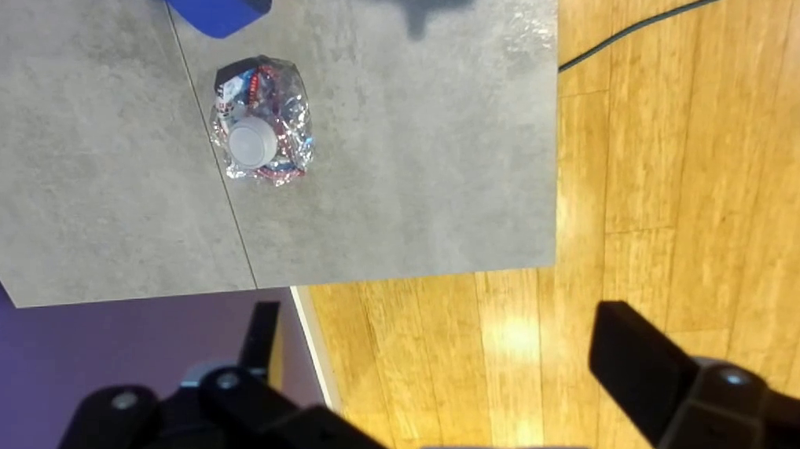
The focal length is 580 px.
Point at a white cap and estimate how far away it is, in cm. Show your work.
Position in the image: (253, 136)
Edge pixels: (240, 119), (263, 165)
Span in pixels = sqrt((263 - 240)**2 + (165 - 119)**2) = 51 px
Actual span ~ 2.9 cm
Depth = focal length * actual span / span in pixels = 580 * 2.9 / 51 = 33.0 cm
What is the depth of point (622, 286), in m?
1.341
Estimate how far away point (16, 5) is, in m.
0.363
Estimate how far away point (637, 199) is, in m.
1.212
